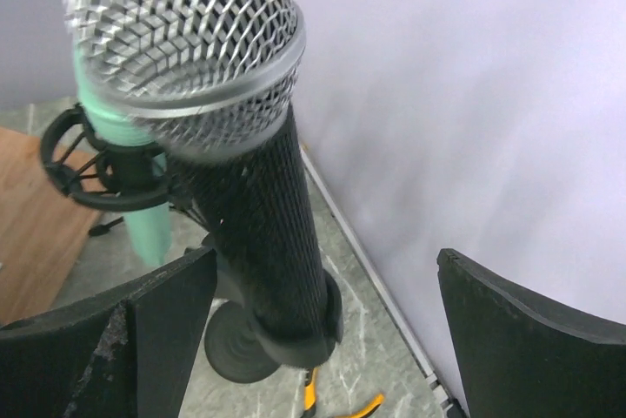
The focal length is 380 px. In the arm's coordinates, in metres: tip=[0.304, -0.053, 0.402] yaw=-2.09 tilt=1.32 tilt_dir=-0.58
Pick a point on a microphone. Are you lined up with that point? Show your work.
Microphone: pixel (189, 61)
Where the gripper would land, going straight down: (316, 266)
Gap right in the image ~ -0.045 m
Gap up in the image ~ 0.011 m
Image right, in the arm's axes = (cos(yaw), sin(yaw)) = (cos(-2.09), sin(-2.09)) = (-0.496, -0.868)
Image up, in the arm's axes = (-sin(yaw), cos(yaw)) = (0.868, -0.496)
Move = gap right * image right + gap up * image up = -0.045 * (-0.496, -0.868) + 0.011 * (0.868, -0.496) = (0.032, 0.034) m
Target = tip + move = (0.304, -0.053) + (0.032, 0.034) = (0.336, -0.019) m
Distance to move = sqrt(0.032**2 + 0.034**2) = 0.047 m
Lined up (within 0.02 m)? 0.047 >= 0.02, so no
